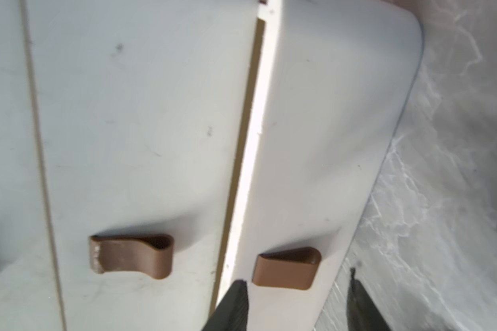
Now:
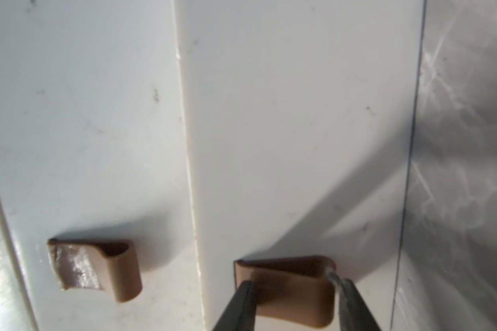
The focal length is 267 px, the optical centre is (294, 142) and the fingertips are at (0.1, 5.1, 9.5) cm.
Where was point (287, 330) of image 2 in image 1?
[283, 293]
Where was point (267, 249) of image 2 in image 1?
[279, 246]
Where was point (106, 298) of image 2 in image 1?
[132, 275]
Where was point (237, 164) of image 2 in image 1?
[277, 193]
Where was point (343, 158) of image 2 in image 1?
[336, 188]
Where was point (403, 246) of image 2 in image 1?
[355, 236]
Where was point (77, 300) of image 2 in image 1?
[104, 279]
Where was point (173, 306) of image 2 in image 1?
[185, 275]
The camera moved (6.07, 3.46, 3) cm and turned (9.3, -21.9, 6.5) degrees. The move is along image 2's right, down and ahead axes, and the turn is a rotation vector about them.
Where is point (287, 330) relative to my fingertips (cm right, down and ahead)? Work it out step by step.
In image 1: (283, 293)
Lens distortion: small
Without the rotation = (283, 293) rotated by (-9.3, 21.9, -6.5) degrees = (419, 366)
Parallax in x = 419 - 287 = 132 px
Pixels from centre = 419 - 294 = 125 px
Depth = (focal length * move right - pixels from centre * move ahead) / parallax = (267 * 6.07 - 125 * 3) / 132 = (1620.69 - 375) / 132 = 1245.69 / 132 = 9.4 cm
Right of the camera ~ -0.2 cm
Down from the camera ~ 6.2 cm
Offset = (right, down, depth) - fingertips = (-0.2, 6.2, 9.4) - (0.1, 5.1, 9.5) = (-0.3, 1.1, -0.1) cm
Between the fingers? yes
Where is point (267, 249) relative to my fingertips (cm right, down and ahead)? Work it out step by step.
In image 1: (279, 246)
Lens distortion: small
Without the rotation = (279, 246) rotated by (-9.3, 21.9, -6.5) degrees = (405, 304)
Parallax in x = 405 - 267 = 138 px
Pixels from centre = 405 - 294 = 111 px
Depth = (focal length * move right - pixels from centre * move ahead) / parallax = (267 * 6.07 - 111 * 3) / 138 = (1620.69 - 333) / 138 = 1287.69 / 138 = 9.3 cm
Right of the camera ~ -1.0 cm
Down from the camera ~ 3.5 cm
Offset = (right, down, depth) - fingertips = (-1.0, 3.5, 9.3) - (0.1, 5.1, 9.5) = (-1.1, -1.6, -0.2) cm
Between the fingers? maybe
